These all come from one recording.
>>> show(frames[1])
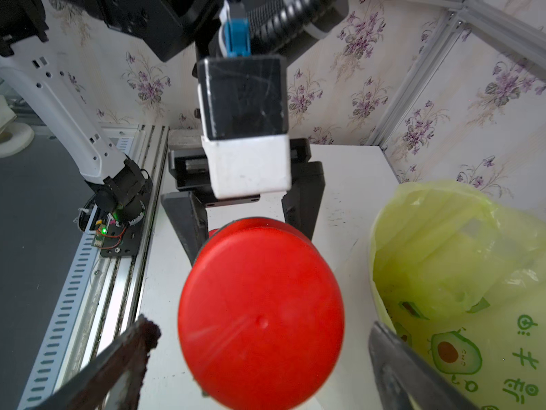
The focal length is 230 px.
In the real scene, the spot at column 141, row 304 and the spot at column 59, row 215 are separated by 11.0 in, point to point.
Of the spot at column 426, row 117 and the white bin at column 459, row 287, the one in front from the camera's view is the white bin at column 459, row 287.
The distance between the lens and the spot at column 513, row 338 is 12.2 in.
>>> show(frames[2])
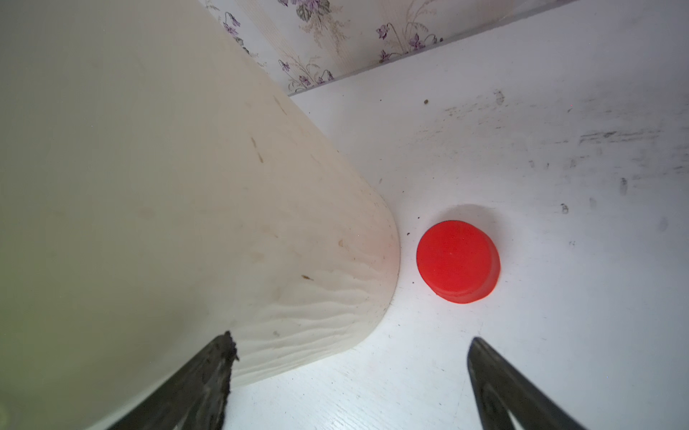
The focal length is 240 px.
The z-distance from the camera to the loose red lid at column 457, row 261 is 8.3 in.
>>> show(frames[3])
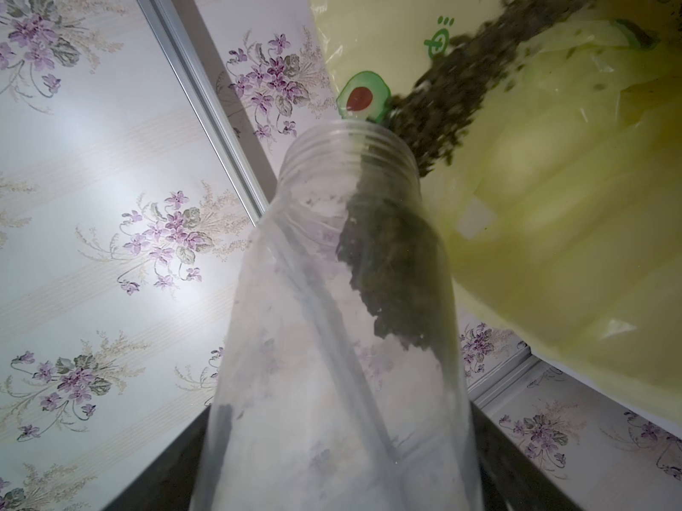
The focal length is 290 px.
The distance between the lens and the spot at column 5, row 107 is 12.0 in.
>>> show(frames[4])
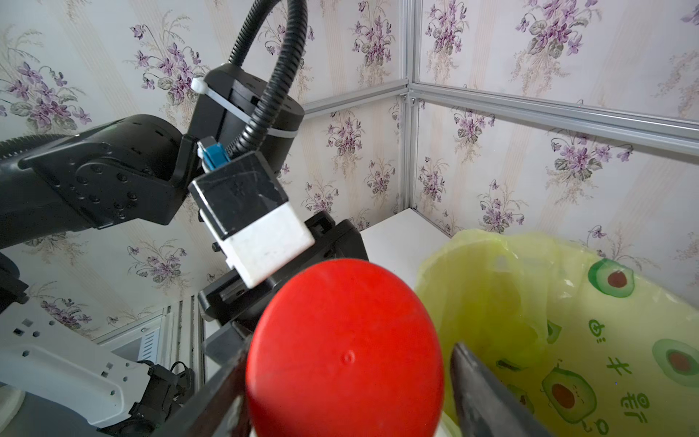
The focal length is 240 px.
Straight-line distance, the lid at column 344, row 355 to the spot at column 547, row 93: 23.3 in.
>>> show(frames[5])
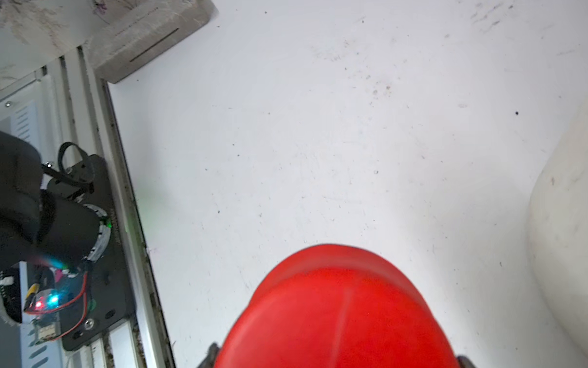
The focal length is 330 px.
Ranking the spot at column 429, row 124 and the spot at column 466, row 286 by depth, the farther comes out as the spot at column 429, row 124.
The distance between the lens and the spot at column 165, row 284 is 13.6 in.
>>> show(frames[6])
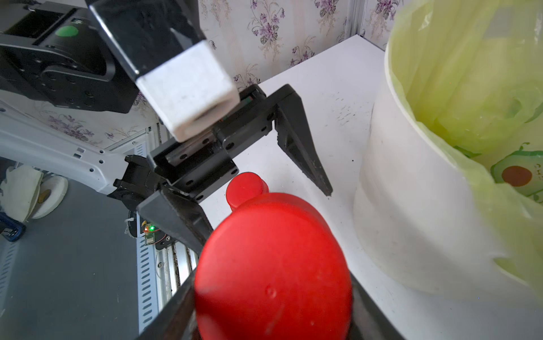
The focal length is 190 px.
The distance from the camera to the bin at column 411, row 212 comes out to 6.0 in.
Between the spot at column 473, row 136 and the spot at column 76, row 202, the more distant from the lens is the spot at column 76, row 202.
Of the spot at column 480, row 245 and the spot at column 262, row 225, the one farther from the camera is the spot at column 480, row 245.
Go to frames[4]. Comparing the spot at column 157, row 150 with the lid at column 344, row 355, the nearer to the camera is the lid at column 344, row 355.
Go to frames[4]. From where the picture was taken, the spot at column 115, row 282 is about 23.1 in away.
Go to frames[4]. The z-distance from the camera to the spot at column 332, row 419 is 2.7 in.
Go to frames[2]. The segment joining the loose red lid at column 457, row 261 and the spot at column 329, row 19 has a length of 15.6 in.
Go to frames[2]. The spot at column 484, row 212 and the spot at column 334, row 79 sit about 15.1 in from each other.
